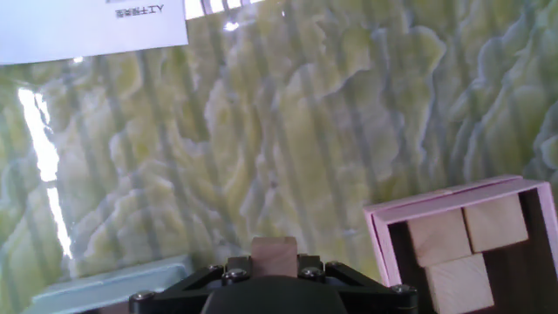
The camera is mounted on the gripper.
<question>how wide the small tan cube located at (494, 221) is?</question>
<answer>around 49 mm</answer>
